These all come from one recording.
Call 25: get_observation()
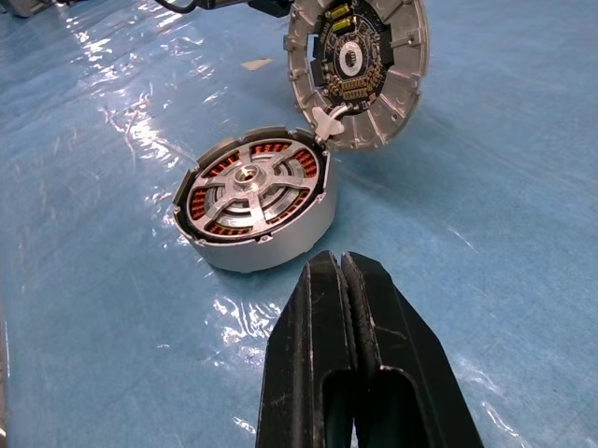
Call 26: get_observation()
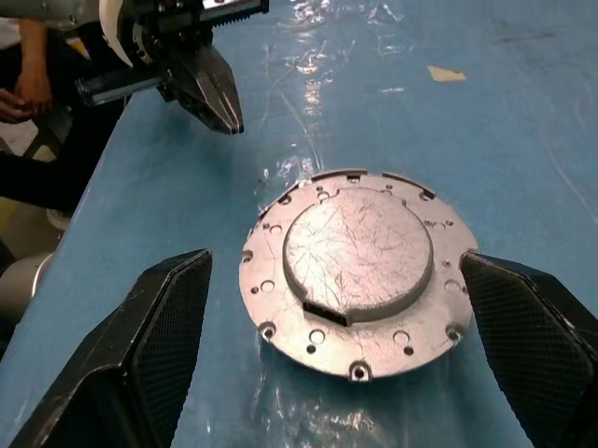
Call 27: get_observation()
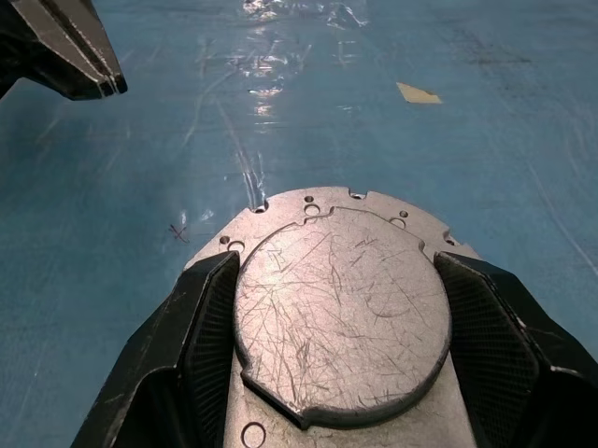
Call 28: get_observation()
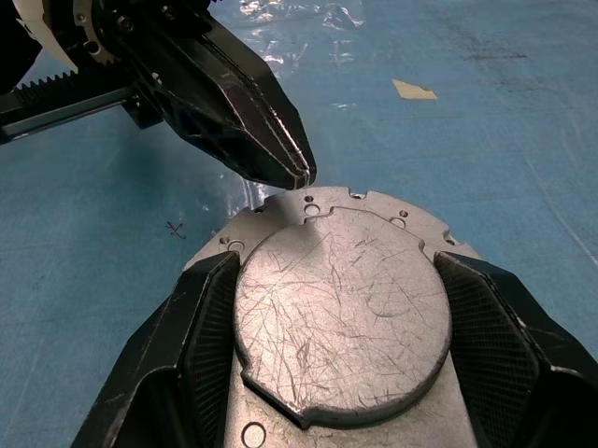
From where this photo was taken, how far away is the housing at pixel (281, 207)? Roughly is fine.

around 118 millimeters

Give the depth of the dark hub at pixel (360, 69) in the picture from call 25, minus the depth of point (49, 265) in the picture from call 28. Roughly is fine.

36 millimeters

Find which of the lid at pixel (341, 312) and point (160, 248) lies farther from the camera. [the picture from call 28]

point (160, 248)

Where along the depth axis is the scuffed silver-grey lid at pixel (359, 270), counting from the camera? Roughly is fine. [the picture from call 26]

around 136 millimeters

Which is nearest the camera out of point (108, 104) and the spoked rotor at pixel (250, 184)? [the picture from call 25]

the spoked rotor at pixel (250, 184)

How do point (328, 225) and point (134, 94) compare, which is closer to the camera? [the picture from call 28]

point (328, 225)

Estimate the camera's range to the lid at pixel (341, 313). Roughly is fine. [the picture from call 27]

around 86 millimeters

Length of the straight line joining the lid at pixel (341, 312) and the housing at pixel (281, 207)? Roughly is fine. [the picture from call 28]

around 44 millimeters

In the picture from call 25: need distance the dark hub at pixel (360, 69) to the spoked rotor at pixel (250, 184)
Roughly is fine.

around 84 millimeters

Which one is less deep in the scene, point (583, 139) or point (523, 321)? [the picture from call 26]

point (523, 321)

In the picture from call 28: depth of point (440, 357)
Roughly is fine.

around 80 millimeters

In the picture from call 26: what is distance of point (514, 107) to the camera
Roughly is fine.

around 267 millimeters

